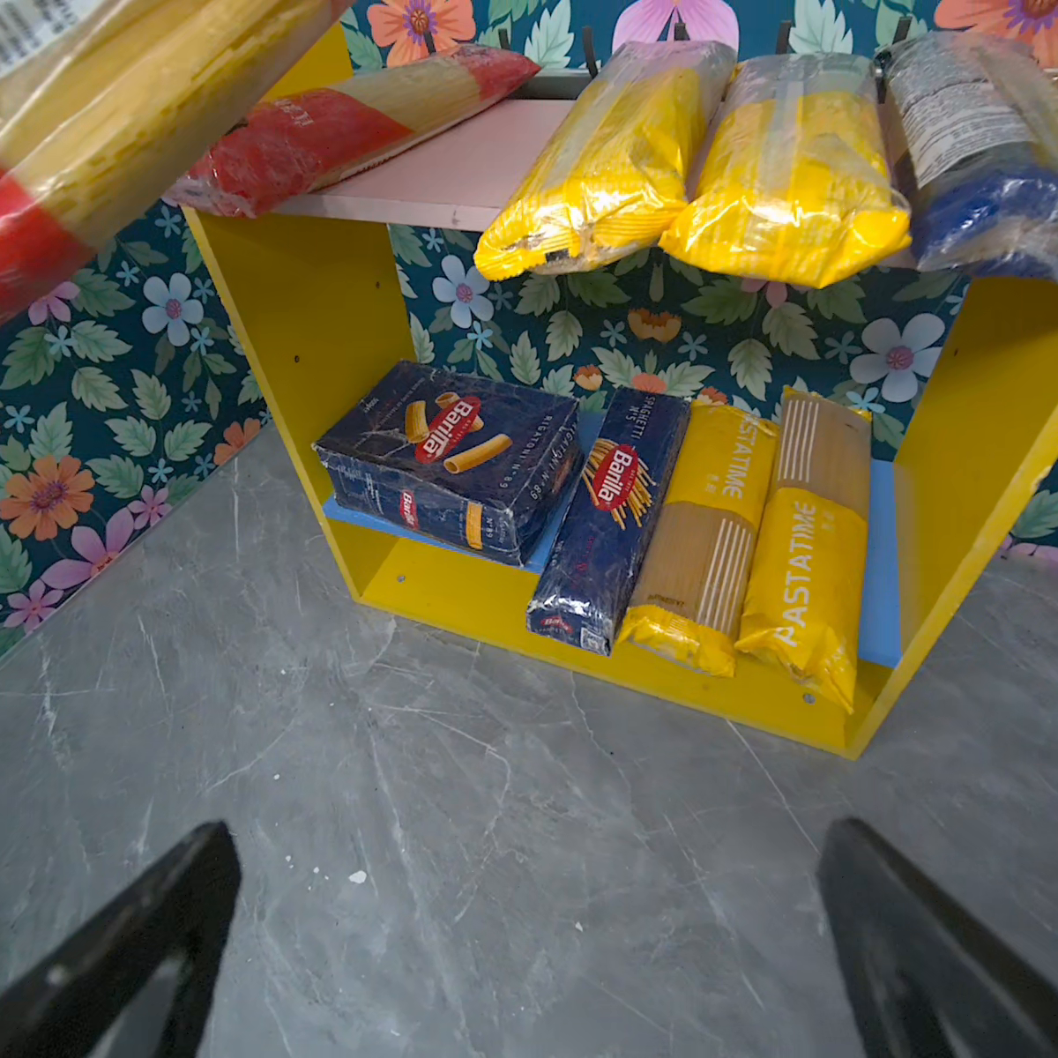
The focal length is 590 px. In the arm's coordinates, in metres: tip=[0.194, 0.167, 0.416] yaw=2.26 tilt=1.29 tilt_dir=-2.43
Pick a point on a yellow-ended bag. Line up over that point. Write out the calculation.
Yellow-ended bag: pixel (800, 619)
Spot straight below the gripper: below the picture
Offset right in the picture ~ 0.157 m
Offset up in the picture ~ 0.194 m
Picture right, in the arm's axes = (cos(yaw), sin(yaw)) = (cos(2.26), sin(2.26)) = (-0.636, 0.772)
Picture up, in the arm's axes = (-sin(yaw), cos(yaw)) = (-0.772, -0.636)
Move = offset right * picture right + offset up * picture up = 0.157 * (-0.636, 0.772) + 0.194 * (-0.772, -0.636) = (-0.250, -0.002) m
Target = tip + move = (0.194, 0.167) + (-0.250, -0.002) = (-0.056, 0.165) m
Distance to move = sqrt((-0.250)**2 + (-0.002)**2) = 0.250 m
Lined up before the move (within 0.02 m)? 0.250 >= 0.02, so no
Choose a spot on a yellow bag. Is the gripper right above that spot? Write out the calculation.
Yellow bag: pixel (795, 214)
Spot straight below the gripper: below the picture
Offset right in the picture ~ 0.103 m
Offset up in the picture ~ 0.188 m
Picture right, in the arm's axes = (cos(yaw), sin(yaw)) = (cos(2.26), sin(2.26)) = (-0.636, 0.772)
Picture up, in the arm's axes = (-sin(yaw), cos(yaw)) = (-0.772, -0.636)
Move = offset right * picture right + offset up * picture up = 0.103 * (-0.636, 0.772) + 0.188 * (-0.772, -0.636) = (-0.211, -0.040) m
Target = tip + move = (0.194, 0.167) + (-0.211, -0.040) = (-0.017, 0.127) m
Distance to move = sqrt((-0.211)**2 + (-0.040)**2) = 0.215 m
Lined up (within 0.02 m)? 0.215 >= 0.02, so no
